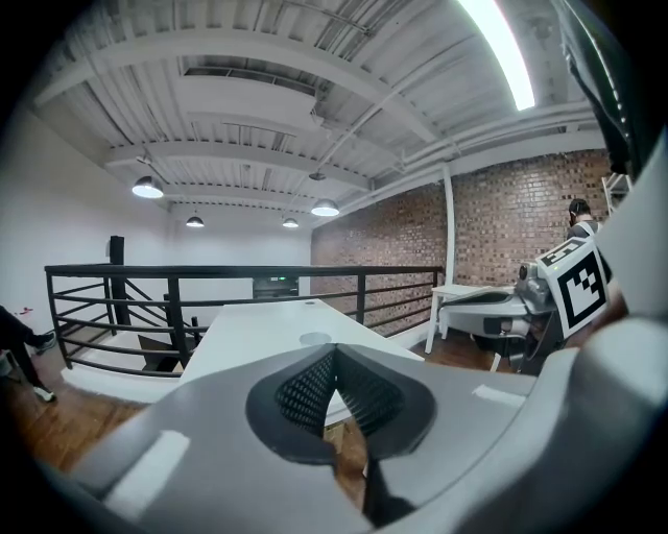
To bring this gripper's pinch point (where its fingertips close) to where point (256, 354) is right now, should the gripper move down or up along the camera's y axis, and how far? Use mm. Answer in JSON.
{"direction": "down", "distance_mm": 207}

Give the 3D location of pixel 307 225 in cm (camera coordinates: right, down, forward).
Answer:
(-113.2, -170.4, 650.7)

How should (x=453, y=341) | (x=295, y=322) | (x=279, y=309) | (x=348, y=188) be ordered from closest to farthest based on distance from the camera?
1. (x=295, y=322)
2. (x=279, y=309)
3. (x=453, y=341)
4. (x=348, y=188)

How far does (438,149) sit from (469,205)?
3.148ft

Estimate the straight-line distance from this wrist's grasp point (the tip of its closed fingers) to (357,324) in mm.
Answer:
583

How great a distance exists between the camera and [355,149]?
202.6cm

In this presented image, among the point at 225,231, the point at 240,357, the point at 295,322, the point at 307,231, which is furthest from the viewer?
the point at 307,231

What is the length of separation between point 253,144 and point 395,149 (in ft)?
8.100

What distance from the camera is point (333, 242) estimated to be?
5.112m

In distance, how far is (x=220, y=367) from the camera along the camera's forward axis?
30.9 centimetres

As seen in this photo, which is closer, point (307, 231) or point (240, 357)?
point (240, 357)

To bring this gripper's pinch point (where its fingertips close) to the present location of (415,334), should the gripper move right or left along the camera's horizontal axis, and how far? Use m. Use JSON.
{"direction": "right", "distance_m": 1.044}

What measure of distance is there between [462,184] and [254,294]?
701.6 centimetres

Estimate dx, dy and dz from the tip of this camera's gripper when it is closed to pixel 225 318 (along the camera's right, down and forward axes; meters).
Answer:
(-0.503, 0.189, 0.510)

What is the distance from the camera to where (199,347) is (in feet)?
1.186

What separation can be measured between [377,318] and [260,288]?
4.804m

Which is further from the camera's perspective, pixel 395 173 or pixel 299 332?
pixel 395 173

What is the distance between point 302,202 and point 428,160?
379.3 cm

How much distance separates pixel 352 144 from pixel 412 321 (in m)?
3.118

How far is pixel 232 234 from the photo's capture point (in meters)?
5.124

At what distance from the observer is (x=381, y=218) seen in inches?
131.14

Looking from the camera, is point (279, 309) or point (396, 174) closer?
point (279, 309)

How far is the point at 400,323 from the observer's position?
2.842m

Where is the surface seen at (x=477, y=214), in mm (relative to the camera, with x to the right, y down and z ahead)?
(2019, -729, 1711)

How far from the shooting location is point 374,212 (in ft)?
11.530

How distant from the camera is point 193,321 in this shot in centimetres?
366.9

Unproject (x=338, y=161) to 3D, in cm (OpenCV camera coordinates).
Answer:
(9.1, -209.1, 280.0)
